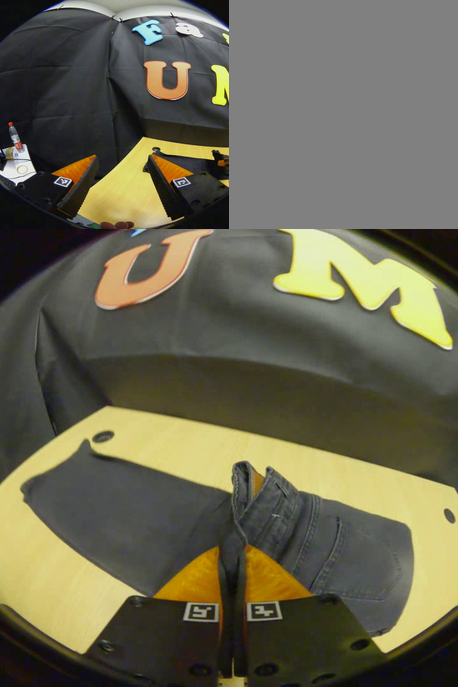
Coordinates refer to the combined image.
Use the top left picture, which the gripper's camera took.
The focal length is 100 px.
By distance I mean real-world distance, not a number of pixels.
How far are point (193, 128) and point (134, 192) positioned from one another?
52.9cm

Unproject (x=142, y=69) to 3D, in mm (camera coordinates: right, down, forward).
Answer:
(184, -359, 622)

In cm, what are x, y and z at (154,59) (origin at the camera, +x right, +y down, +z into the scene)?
(25.4, -42.8, 55.6)

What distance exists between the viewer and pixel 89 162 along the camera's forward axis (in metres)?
0.121

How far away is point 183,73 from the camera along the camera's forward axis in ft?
1.517

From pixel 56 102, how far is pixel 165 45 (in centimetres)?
82.5

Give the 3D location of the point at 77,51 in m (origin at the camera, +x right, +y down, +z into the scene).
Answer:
(-0.269, -0.478, 0.536)

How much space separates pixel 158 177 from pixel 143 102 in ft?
1.999

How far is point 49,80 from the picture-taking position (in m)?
0.484

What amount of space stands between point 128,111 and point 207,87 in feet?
1.896

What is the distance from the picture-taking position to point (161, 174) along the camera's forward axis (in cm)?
8.3

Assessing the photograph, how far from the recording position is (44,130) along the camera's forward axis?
505mm

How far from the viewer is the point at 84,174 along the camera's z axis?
91mm

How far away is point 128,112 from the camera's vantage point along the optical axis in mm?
743

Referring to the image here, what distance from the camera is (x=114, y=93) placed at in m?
0.746

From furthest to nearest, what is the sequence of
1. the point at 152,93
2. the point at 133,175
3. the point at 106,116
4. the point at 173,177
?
the point at 106,116, the point at 152,93, the point at 133,175, the point at 173,177

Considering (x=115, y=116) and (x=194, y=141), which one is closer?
(x=194, y=141)

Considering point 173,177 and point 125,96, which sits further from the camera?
point 125,96

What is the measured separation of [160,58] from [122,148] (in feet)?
2.761

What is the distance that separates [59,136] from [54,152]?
13.8cm

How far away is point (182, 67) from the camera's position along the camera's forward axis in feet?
1.502

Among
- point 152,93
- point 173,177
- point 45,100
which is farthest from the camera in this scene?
point 152,93
